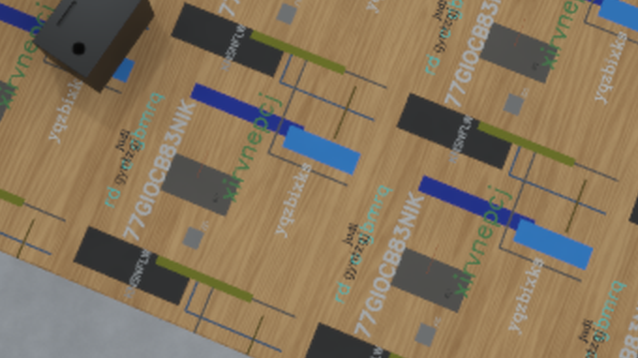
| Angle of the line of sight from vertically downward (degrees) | 6° |
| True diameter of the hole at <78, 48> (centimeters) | 1 centimetre |
